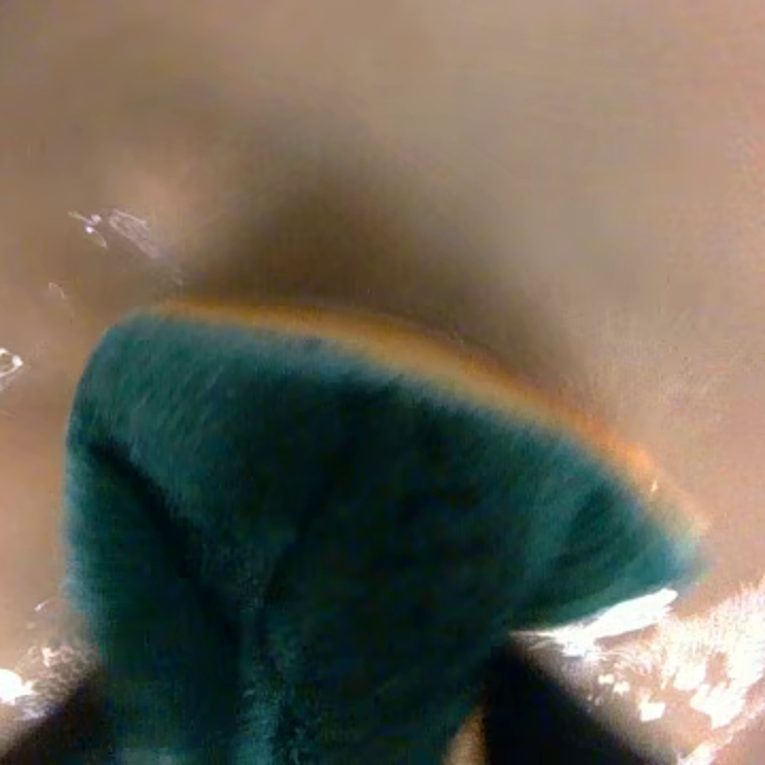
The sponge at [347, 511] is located 0.8 inches from the end effector's fingertips.
